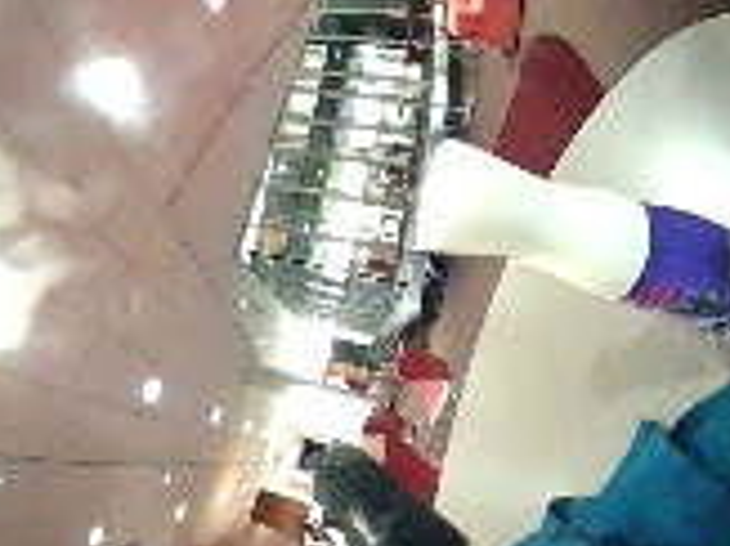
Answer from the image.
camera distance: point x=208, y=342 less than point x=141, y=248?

no

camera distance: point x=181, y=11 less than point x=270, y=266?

yes

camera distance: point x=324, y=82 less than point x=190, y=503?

no

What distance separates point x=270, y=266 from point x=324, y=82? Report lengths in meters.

~3.20 metres

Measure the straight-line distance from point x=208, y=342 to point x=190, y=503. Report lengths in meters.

~2.65 metres

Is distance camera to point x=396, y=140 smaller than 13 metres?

yes

